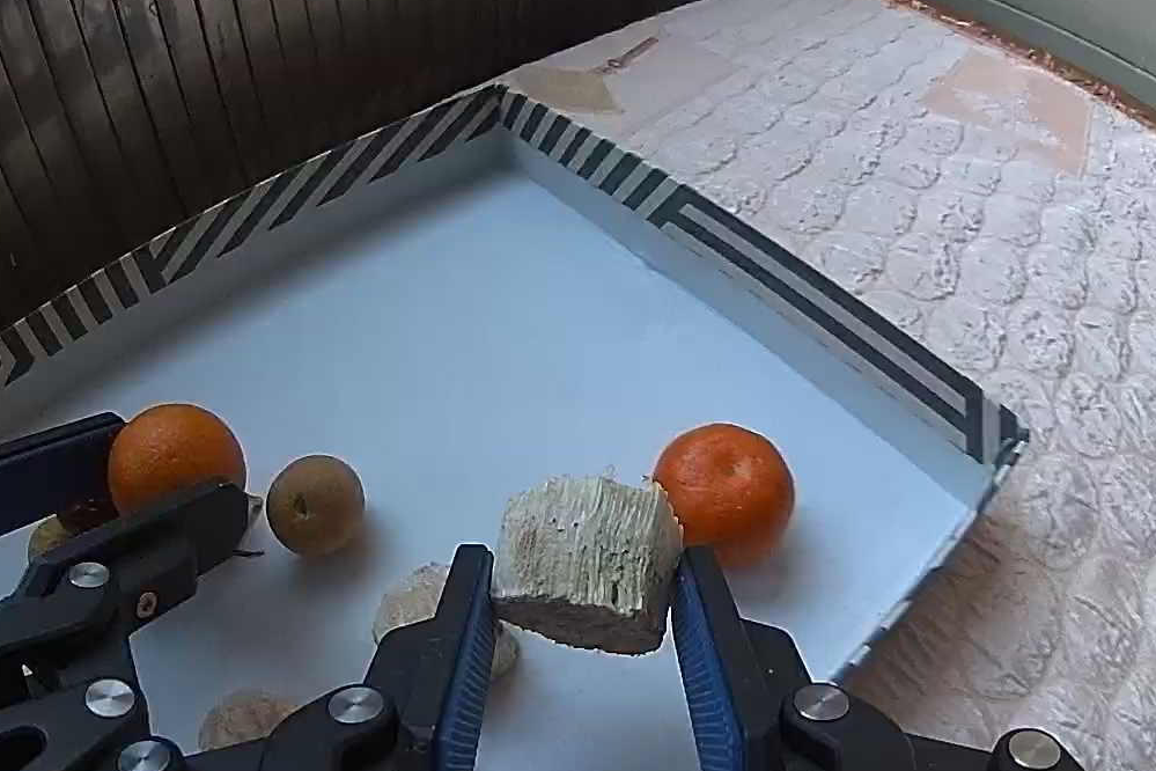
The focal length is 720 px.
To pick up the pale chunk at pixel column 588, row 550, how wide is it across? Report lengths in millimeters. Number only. 28
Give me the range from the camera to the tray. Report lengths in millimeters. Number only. 230
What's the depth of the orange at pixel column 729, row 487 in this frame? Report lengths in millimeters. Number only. 152
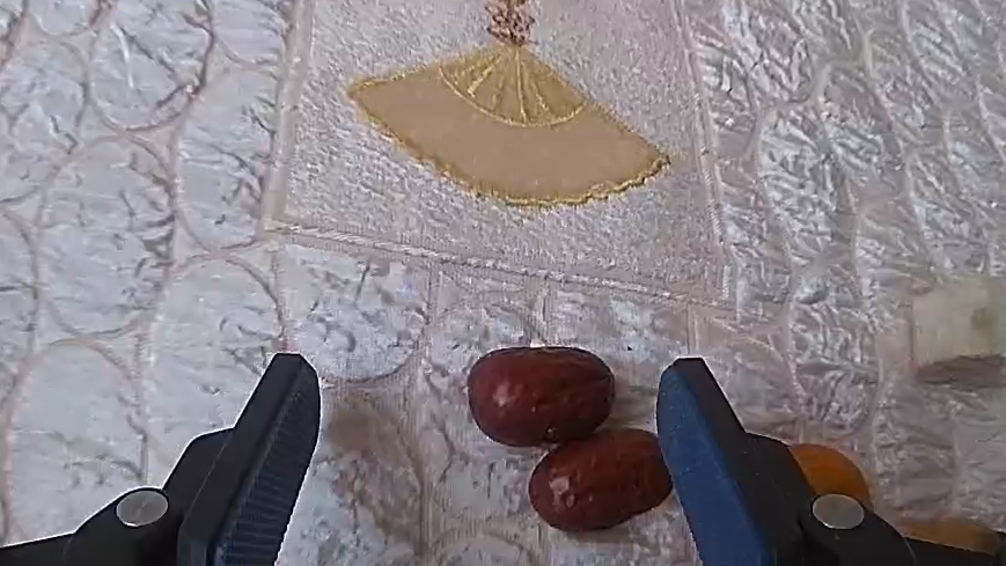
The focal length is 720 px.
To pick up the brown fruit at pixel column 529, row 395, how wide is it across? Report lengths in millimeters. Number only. 18
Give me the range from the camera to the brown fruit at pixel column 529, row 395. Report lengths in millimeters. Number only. 126
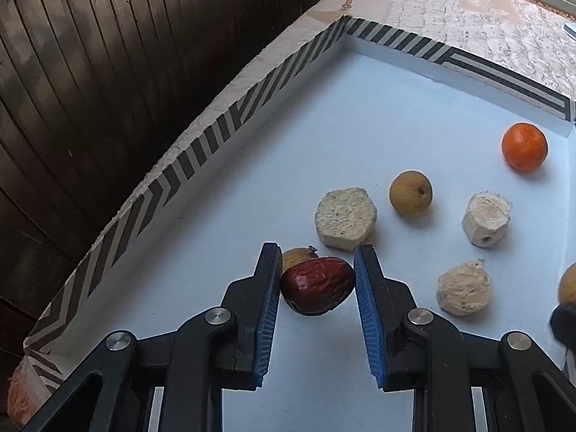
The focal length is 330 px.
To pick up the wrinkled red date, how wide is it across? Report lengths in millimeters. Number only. 26
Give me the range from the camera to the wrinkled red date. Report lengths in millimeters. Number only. 108
